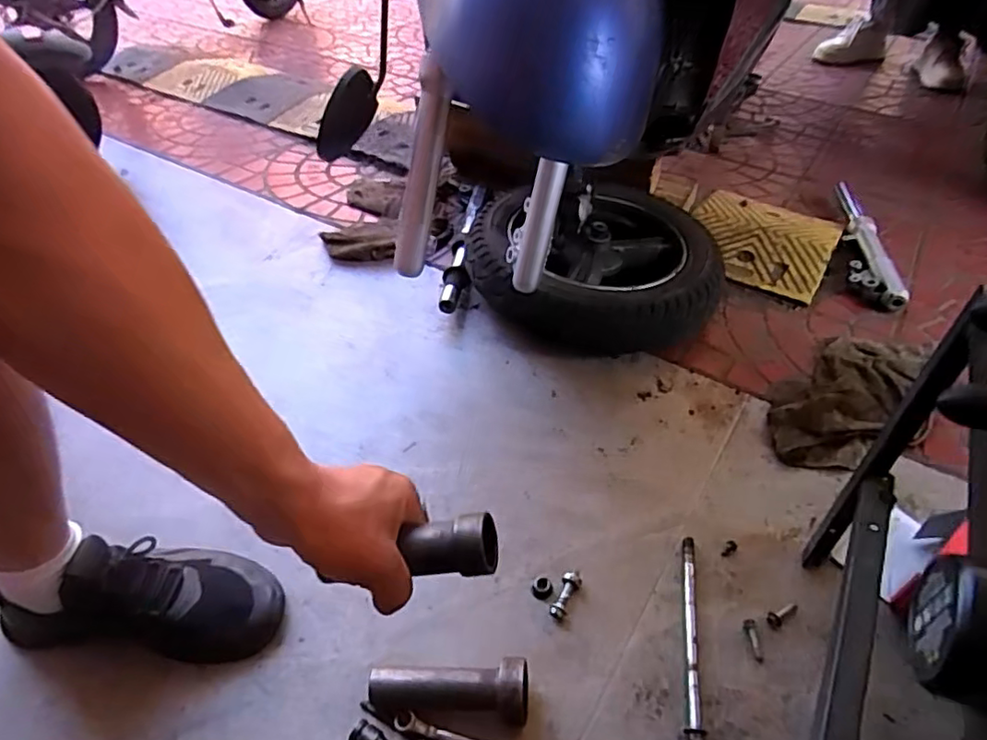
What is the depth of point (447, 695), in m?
0.536
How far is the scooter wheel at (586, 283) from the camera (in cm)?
94.4
